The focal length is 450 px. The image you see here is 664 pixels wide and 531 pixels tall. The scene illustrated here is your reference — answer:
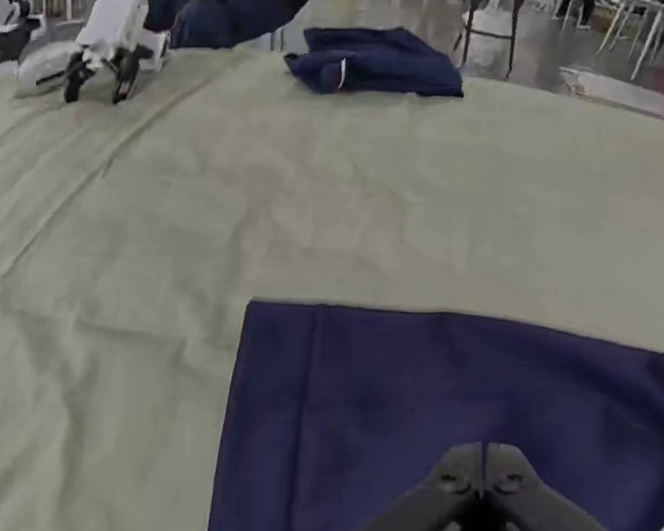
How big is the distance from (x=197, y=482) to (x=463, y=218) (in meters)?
0.342

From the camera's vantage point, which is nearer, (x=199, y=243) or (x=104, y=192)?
(x=199, y=243)

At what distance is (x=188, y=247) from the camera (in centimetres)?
40.6

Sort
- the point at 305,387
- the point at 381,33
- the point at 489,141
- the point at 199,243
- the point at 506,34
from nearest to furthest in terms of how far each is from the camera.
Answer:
the point at 305,387, the point at 199,243, the point at 489,141, the point at 381,33, the point at 506,34

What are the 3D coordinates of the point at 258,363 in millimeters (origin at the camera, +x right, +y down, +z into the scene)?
(-53, 65, 306)

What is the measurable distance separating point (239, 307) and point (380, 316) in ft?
0.363

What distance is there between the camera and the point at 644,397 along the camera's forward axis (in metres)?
0.240

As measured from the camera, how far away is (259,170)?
20.08 inches

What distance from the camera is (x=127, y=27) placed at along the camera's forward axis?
26.82 inches

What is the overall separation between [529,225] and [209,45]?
3.342 ft

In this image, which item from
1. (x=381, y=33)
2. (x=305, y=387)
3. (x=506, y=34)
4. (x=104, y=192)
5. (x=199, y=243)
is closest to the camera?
(x=305, y=387)

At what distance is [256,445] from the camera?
260 mm

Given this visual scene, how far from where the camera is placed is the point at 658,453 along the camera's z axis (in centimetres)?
21.5

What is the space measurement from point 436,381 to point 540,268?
0.579ft

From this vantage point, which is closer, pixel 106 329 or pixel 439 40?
pixel 106 329

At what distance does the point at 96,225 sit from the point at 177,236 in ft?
0.329

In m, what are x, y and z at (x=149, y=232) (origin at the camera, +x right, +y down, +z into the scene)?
(-0.180, -0.031, 0.422)

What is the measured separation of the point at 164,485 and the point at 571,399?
0.876ft

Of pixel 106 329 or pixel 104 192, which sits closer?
pixel 106 329

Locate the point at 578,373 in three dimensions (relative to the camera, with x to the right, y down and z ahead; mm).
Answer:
(166, 78, 269)

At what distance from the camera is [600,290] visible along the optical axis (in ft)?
1.175

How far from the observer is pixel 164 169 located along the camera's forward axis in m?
0.515

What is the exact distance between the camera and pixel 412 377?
29.0 cm
